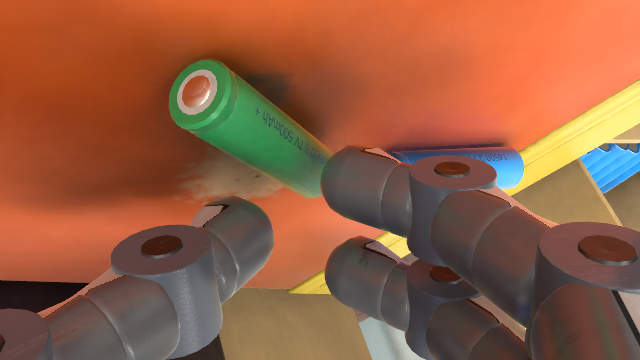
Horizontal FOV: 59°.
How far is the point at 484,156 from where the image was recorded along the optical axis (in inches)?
6.83

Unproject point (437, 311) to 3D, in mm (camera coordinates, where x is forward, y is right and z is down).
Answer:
(107, 22, 25)

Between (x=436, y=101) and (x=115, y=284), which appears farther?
(x=436, y=101)

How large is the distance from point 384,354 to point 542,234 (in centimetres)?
187.5

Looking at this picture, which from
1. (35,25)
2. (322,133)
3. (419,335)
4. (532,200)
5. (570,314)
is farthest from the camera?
(532,200)

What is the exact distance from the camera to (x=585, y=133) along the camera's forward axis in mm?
198

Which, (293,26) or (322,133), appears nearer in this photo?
(293,26)

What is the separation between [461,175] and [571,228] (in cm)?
2.4

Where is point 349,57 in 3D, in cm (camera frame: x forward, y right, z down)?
(12.0, 0.6, -2.6)

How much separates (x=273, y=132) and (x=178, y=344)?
4.4 cm

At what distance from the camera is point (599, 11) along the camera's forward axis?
0.446 feet

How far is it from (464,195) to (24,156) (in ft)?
0.283

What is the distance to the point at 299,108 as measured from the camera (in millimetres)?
130

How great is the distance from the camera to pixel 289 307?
1.019 ft

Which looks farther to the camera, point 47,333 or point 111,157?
point 111,157

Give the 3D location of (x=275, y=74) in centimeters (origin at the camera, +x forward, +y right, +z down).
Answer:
(11.7, -0.9, -2.2)

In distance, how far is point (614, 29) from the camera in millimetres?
146

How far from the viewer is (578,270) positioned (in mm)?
72

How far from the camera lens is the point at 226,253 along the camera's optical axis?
0.358 ft

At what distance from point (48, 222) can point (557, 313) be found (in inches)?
4.63

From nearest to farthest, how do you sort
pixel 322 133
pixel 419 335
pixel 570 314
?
pixel 570 314
pixel 419 335
pixel 322 133

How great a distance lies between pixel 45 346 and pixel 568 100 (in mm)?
157

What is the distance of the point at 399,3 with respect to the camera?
11.0cm
